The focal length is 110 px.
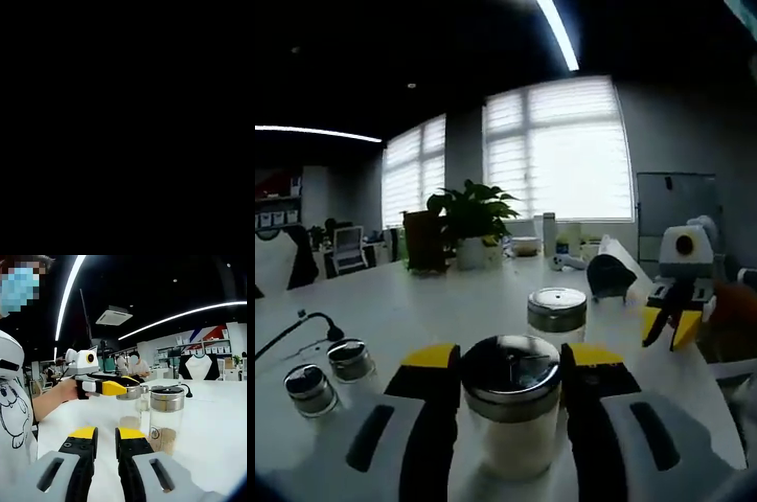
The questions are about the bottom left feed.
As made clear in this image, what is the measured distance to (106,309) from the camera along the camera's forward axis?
2.619 m

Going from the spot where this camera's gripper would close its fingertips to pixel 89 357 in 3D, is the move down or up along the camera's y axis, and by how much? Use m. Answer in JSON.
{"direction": "up", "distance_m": 0.112}

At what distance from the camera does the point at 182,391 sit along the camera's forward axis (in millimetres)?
137

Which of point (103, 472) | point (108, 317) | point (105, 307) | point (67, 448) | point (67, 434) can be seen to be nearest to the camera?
point (67, 448)

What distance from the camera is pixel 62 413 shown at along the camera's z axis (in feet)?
1.234

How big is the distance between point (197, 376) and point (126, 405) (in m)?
1.046

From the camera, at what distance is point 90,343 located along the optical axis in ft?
3.259

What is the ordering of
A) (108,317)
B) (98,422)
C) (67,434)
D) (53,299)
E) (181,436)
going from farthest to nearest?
1. (108,317)
2. (53,299)
3. (98,422)
4. (67,434)
5. (181,436)

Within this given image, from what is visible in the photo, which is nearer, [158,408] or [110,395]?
[158,408]

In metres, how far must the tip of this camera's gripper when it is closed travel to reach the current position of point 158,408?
0.062

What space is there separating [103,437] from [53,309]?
3.427m

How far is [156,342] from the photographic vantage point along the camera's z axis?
202.13 inches

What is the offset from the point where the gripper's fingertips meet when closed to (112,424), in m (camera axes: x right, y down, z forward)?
(-0.020, 0.081, 0.177)

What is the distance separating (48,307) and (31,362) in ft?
11.624

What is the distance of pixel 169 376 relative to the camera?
3911 millimetres

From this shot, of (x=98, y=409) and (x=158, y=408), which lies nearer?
(x=158, y=408)

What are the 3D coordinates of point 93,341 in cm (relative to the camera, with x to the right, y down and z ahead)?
(-61.1, -78.4, 211.4)

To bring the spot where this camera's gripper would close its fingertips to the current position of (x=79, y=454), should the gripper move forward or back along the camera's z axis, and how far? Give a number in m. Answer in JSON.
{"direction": "back", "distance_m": 0.065}

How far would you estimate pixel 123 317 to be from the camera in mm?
3077

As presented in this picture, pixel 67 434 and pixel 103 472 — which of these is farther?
pixel 67 434

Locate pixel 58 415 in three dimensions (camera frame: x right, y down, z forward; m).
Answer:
(-0.249, 0.150, 0.354)

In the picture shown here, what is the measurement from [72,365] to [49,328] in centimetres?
424.9

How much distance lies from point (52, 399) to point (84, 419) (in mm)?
129

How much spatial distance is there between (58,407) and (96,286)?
2645 millimetres

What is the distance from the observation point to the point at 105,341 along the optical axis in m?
2.179

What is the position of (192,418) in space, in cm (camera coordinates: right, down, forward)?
(21.6, 12.0, 26.9)

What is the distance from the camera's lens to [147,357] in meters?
5.270
